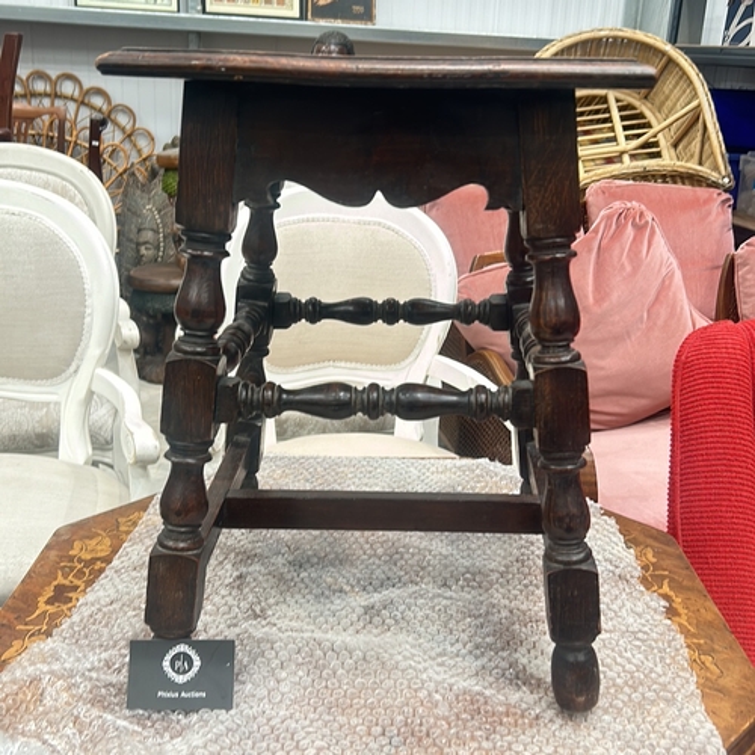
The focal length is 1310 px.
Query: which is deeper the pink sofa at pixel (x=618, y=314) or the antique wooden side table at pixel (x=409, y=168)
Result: The pink sofa.
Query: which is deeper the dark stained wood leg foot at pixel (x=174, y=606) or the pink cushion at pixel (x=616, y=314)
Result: The pink cushion.
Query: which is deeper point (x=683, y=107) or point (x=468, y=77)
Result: Point (x=683, y=107).
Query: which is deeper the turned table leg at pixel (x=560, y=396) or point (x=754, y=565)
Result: Point (x=754, y=565).
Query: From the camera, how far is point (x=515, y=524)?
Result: Around 127 centimeters.
